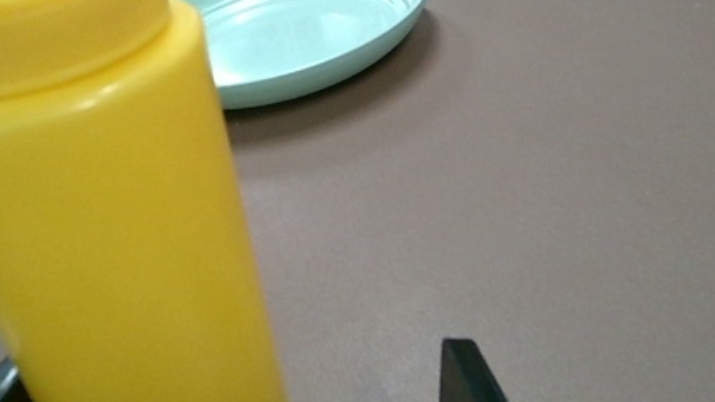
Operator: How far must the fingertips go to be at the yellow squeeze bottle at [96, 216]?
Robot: 9.3cm
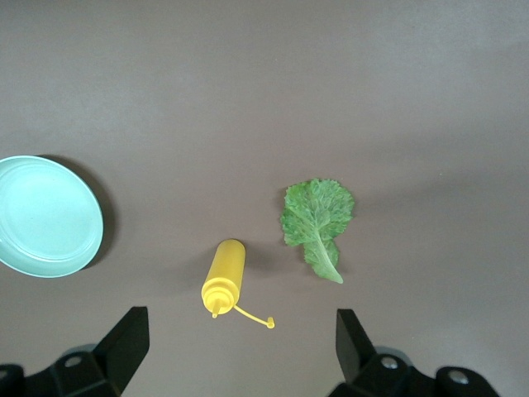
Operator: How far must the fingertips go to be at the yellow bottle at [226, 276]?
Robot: 24.6cm
